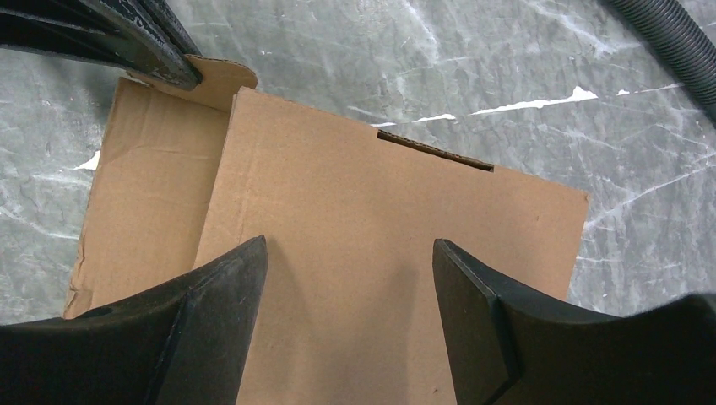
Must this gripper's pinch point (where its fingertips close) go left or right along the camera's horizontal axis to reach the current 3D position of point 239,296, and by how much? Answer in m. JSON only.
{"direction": "left", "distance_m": 0.034}

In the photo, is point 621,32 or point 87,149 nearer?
point 87,149

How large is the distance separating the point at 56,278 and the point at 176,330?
0.16 metres

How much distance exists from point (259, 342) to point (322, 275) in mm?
39

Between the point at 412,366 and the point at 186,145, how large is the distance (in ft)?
0.52

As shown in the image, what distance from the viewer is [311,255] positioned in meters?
0.16

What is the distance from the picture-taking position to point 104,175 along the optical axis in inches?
7.48

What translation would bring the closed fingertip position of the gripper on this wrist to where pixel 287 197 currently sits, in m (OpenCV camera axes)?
(-0.027, -0.020, 0.004)

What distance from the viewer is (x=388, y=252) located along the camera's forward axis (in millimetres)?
162

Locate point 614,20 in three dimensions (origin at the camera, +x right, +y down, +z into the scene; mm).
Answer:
(180, -130, 261)

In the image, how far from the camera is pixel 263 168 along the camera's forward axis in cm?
15.1

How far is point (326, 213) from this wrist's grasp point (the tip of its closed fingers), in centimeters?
1.9

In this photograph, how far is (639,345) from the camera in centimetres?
4.2

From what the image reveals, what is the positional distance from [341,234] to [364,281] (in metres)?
0.02

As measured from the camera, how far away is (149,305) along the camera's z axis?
79 mm

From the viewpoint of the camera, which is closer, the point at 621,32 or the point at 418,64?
the point at 418,64

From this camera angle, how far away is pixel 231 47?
202 millimetres

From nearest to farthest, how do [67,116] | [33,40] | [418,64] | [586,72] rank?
[33,40] → [67,116] → [418,64] → [586,72]

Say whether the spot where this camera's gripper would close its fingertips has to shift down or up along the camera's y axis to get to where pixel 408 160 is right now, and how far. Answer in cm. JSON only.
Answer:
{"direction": "up", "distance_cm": 3.6}

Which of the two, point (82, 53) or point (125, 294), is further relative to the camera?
point (125, 294)

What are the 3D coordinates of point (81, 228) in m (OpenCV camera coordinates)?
(-0.148, 0.014, 0.189)

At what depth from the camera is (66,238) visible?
0.617 ft

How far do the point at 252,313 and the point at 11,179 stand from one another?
155 mm

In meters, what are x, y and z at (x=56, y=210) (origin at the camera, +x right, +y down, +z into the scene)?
(-0.158, 0.005, 0.186)

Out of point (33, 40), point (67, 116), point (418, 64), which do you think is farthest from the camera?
point (418, 64)

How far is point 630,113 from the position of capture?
0.883ft
